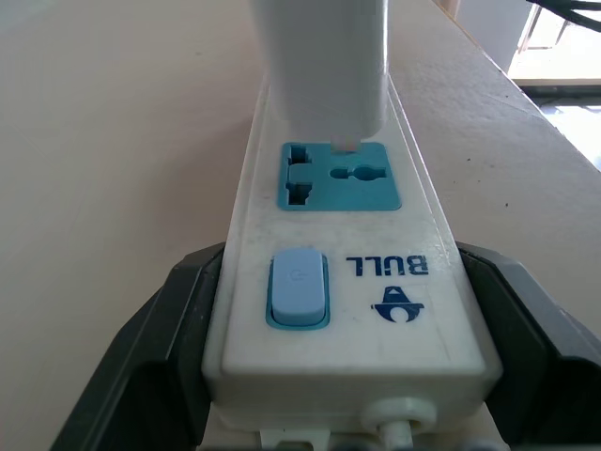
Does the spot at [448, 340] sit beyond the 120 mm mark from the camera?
no
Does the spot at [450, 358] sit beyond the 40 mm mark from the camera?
yes
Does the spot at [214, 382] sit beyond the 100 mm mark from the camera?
no
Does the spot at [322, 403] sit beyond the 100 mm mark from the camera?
no
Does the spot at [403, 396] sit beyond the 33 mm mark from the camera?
yes
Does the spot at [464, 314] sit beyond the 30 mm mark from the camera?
yes
